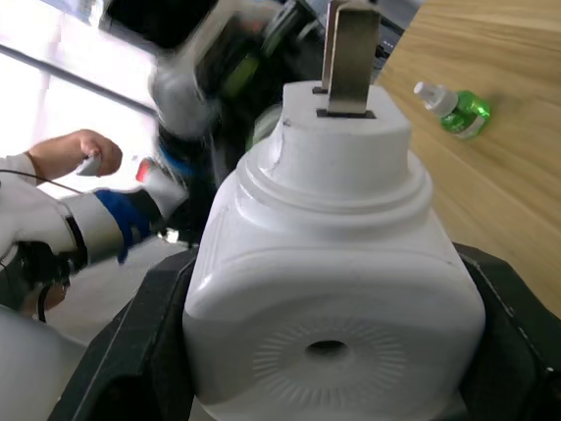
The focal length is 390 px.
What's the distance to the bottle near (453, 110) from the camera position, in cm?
Its depth is about 39 centimeters.
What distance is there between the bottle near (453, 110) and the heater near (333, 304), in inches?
15 inches or so.
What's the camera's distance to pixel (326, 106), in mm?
The depth is 72 millimeters.
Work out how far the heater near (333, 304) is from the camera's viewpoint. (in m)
Close to 0.06 meters.
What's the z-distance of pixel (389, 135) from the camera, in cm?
It's about 6 centimeters away.
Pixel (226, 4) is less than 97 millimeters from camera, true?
No.
